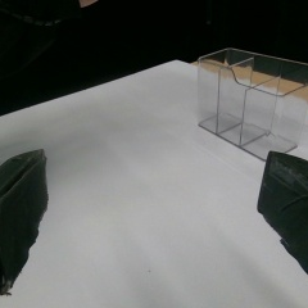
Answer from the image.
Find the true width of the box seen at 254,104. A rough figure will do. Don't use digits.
Thirteen centimetres.
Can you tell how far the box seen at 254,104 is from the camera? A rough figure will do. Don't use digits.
Thirty-one centimetres.
